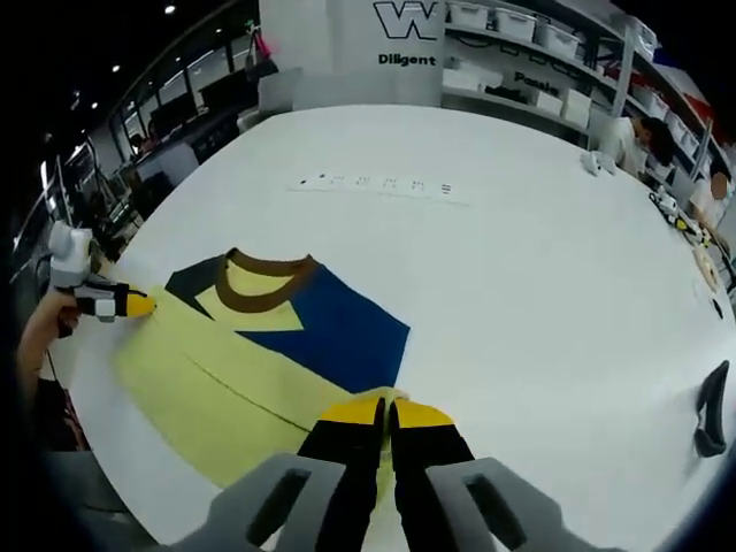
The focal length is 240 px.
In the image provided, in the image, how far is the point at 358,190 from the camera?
334 millimetres

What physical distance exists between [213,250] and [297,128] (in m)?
0.506

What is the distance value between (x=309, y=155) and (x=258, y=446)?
1.605ft

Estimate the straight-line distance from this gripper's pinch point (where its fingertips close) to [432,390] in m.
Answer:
0.062

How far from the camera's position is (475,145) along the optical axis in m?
0.442

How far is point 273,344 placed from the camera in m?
0.197

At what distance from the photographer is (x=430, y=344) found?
19.9cm

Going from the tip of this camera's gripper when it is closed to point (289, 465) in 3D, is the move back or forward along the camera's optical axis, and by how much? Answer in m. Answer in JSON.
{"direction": "back", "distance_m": 0.075}

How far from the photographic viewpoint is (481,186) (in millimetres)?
337

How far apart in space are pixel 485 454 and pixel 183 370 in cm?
28.8

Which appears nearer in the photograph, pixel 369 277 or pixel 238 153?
pixel 369 277

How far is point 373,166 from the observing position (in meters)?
0.379

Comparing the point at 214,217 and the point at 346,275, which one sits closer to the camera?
the point at 346,275

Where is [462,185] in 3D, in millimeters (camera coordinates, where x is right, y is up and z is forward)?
(125, 158, 338)

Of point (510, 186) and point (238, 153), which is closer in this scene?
point (510, 186)

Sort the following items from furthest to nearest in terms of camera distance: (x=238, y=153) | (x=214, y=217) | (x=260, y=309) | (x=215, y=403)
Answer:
(x=238, y=153)
(x=214, y=217)
(x=260, y=309)
(x=215, y=403)

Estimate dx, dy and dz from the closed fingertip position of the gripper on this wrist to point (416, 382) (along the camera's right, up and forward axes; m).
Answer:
(0.016, -0.019, 0.053)

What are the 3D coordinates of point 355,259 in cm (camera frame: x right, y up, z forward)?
(-2.7, 3.0, 25.6)

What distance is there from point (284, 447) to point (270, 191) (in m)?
0.371

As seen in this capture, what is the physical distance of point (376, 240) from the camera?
271 mm

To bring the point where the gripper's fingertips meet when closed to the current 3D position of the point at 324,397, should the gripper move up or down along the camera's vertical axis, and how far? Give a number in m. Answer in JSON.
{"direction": "down", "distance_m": 0.025}

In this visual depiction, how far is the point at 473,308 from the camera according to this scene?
216 mm

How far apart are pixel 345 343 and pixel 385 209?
186 mm

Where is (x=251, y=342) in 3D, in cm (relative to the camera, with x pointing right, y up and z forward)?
(-12.0, -5.0, 19.6)

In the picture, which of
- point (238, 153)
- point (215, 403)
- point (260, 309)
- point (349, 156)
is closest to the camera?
point (215, 403)

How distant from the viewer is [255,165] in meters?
0.436

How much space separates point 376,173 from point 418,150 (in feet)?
0.421
